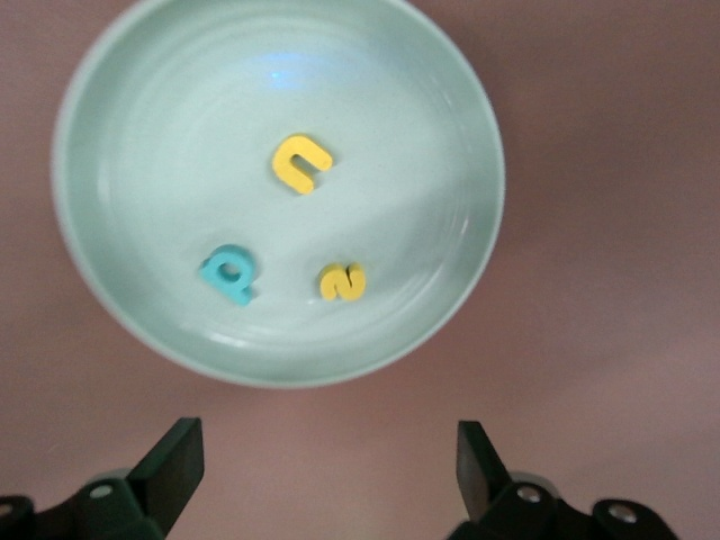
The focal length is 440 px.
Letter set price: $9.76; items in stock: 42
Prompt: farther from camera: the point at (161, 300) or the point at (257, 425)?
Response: The point at (257, 425).

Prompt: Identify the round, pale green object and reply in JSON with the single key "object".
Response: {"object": "plate"}

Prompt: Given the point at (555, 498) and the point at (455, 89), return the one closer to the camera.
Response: The point at (555, 498).

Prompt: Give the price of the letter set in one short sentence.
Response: The letter set costs $9.76.

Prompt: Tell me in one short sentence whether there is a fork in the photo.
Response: No, there is no fork in the photo.

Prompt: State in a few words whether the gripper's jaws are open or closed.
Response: They are open.

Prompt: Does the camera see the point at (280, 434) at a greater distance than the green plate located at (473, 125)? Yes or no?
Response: Yes.

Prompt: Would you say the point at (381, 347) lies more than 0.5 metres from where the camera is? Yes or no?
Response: No.

